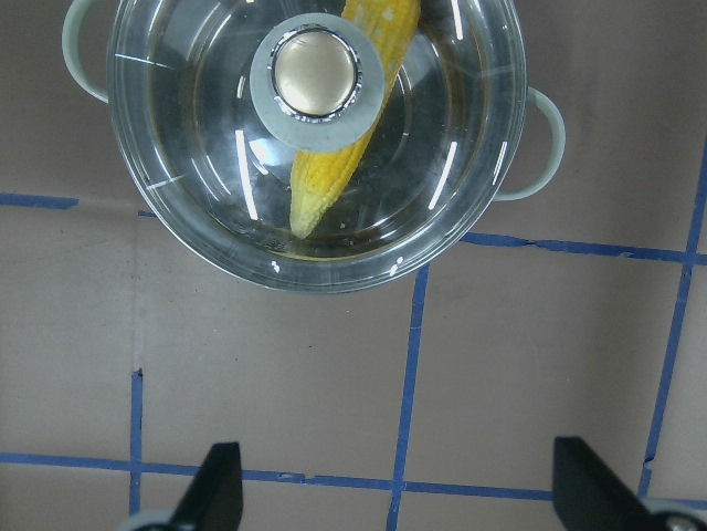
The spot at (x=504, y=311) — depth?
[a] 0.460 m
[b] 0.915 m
[a] 0.460 m
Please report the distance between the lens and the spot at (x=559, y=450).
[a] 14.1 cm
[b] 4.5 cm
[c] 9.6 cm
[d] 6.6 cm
[a] 14.1 cm
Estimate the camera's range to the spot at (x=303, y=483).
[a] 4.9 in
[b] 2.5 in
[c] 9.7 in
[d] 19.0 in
[d] 19.0 in
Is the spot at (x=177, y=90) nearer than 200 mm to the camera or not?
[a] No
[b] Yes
[a] No
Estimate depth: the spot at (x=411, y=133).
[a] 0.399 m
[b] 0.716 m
[a] 0.399 m
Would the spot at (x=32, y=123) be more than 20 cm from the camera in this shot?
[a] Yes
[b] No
[a] Yes
